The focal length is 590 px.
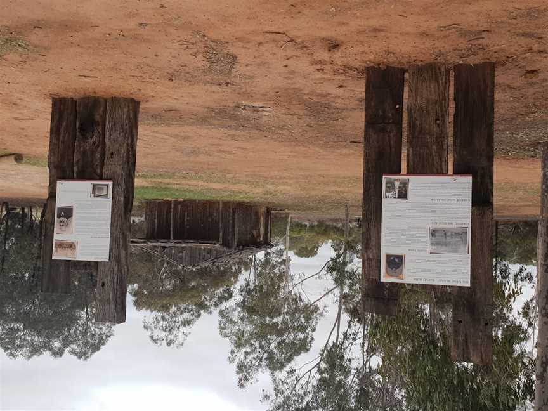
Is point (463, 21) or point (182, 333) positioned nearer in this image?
point (463, 21)

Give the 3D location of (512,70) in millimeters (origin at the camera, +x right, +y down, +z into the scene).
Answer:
(1687, -952, 4137)

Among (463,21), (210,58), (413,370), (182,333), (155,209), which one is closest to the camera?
(463,21)

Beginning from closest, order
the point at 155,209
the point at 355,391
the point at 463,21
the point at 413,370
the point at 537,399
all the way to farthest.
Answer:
1. the point at 463,21
2. the point at 537,399
3. the point at 413,370
4. the point at 155,209
5. the point at 355,391

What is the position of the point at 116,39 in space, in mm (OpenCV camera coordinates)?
(-1062, -1122, 3943)

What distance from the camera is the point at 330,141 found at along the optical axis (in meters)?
6.61

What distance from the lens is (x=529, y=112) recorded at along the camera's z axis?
5086 mm

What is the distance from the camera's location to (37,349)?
2623 centimetres

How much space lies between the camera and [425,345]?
28.6 feet

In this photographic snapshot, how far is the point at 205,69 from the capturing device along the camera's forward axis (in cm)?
440

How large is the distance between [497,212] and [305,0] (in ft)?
39.6

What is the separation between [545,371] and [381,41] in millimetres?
3699

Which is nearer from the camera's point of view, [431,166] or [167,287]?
[431,166]

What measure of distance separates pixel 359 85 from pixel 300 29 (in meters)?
1.03

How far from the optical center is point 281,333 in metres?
21.8

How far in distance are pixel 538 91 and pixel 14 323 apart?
23.9 metres

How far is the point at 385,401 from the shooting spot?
1530 centimetres

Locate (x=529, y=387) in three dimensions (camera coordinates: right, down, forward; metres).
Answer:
(3.46, 2.47, 7.94)

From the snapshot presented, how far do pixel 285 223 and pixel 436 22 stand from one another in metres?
20.1

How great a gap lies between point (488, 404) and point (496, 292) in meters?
1.62

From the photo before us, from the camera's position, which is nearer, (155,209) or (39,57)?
(39,57)

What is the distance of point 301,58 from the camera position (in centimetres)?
410

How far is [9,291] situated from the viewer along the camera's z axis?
896 inches
